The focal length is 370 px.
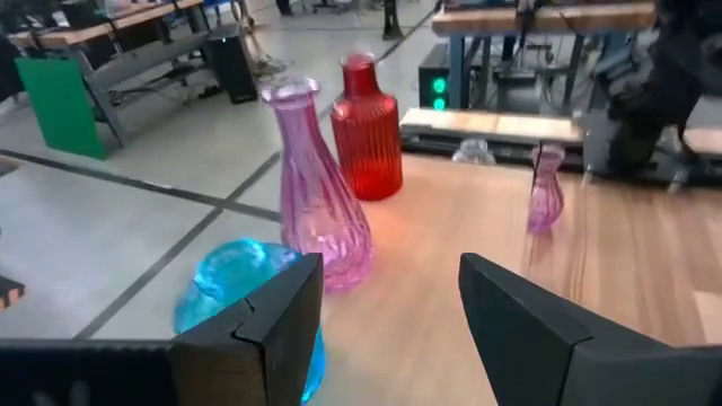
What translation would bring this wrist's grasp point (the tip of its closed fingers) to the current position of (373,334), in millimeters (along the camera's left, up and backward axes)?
(3, -66, -132)

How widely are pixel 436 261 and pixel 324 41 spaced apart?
481.5 cm

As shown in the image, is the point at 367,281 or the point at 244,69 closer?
the point at 367,281

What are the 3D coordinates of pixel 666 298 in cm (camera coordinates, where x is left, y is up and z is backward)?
(-32.9, -10.0, -39.2)

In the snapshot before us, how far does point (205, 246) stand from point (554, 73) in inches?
95.54

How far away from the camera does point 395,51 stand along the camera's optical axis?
3.966 meters

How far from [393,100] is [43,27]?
343.7 centimetres

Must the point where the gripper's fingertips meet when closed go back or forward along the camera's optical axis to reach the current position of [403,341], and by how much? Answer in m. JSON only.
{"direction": "forward", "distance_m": 0.126}

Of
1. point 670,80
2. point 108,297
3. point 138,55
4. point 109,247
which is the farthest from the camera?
point 138,55

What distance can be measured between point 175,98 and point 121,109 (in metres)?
0.542

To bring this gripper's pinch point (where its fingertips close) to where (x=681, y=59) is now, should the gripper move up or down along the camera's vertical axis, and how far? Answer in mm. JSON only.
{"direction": "up", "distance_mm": 149}

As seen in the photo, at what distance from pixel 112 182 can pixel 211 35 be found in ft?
5.426

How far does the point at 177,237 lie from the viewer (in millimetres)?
1969

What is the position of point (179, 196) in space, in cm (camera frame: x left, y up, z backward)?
(114.5, 6.0, -227.2)

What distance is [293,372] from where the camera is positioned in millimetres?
76

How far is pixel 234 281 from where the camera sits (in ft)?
0.548

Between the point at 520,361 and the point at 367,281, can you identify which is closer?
the point at 520,361

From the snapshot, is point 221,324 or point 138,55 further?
point 138,55

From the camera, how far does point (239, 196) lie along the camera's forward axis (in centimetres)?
219.0

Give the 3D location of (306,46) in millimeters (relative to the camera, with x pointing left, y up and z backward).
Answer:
(701, 1962, -4474)

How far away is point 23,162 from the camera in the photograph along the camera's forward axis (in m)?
2.916

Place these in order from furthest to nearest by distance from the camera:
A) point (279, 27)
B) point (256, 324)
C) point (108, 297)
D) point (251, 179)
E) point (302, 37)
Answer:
point (279, 27) → point (302, 37) → point (251, 179) → point (108, 297) → point (256, 324)

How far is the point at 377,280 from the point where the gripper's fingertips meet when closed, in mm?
171

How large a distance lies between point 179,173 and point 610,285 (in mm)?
2612

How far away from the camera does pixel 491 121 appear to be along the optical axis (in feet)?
2.433

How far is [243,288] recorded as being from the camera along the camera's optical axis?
0.547 feet

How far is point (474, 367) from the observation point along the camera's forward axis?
0.709 ft
